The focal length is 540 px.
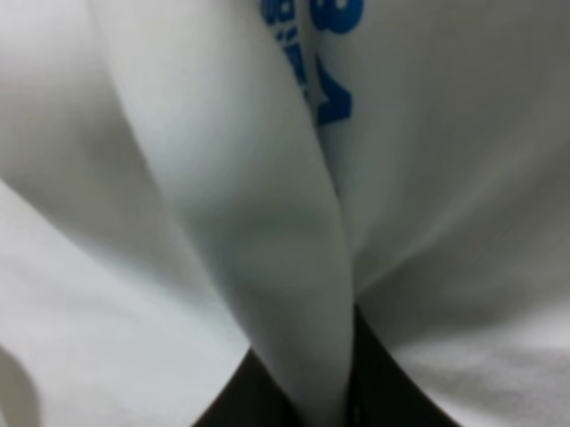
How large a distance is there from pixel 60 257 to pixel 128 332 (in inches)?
0.98

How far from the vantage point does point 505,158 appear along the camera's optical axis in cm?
10.4

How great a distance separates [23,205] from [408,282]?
0.089 metres

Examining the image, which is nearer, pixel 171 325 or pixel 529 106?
pixel 529 106

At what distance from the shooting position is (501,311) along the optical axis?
4.57 inches

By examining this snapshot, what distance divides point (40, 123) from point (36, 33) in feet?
0.061

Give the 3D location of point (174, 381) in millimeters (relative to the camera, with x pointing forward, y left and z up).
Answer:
(139, 28, -43)

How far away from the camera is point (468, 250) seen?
0.112 meters

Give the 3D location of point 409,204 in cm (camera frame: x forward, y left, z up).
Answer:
(11.2, -2.6, 0.1)

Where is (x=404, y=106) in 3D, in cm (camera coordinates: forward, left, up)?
(10.4, -2.3, 2.0)

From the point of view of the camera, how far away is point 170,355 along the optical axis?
136 millimetres

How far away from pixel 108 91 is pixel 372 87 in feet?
0.175

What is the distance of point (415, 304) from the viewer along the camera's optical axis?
0.119 meters

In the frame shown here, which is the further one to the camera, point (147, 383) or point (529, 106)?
point (147, 383)

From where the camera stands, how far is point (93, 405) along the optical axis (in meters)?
0.146

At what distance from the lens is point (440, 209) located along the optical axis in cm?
11.0

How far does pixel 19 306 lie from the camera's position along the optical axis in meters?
0.138

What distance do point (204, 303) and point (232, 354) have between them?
0.049ft

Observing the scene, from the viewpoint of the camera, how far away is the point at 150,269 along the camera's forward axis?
0.128 m

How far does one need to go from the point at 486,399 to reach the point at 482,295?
25mm
